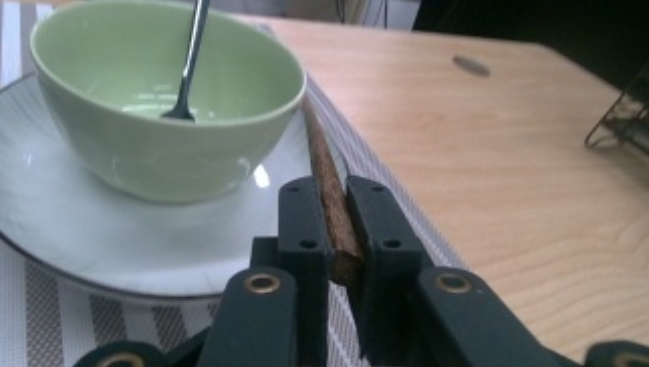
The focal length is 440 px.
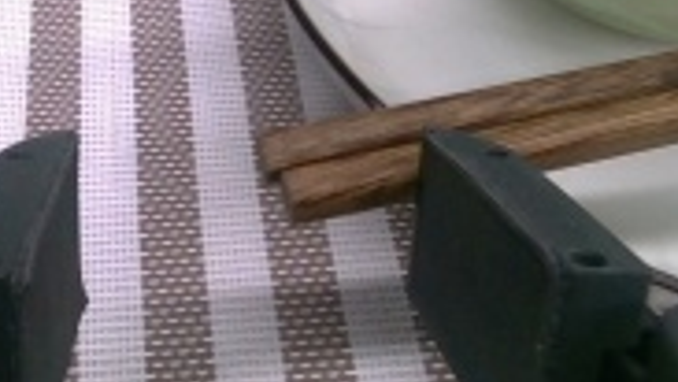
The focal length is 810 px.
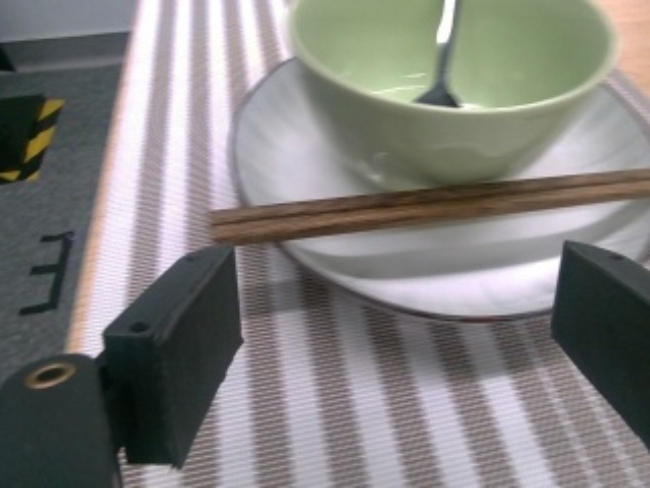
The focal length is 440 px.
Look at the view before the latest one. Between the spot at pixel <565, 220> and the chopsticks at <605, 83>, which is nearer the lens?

The spot at pixel <565, 220>

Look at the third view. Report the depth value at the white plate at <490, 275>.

0.169 metres

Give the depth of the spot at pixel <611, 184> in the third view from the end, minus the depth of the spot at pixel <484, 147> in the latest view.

0.265 metres

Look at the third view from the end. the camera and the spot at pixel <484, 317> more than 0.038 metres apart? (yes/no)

Yes

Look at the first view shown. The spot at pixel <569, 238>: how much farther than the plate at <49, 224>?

0.139 metres

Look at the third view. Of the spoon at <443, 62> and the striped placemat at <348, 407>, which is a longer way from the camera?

The spoon

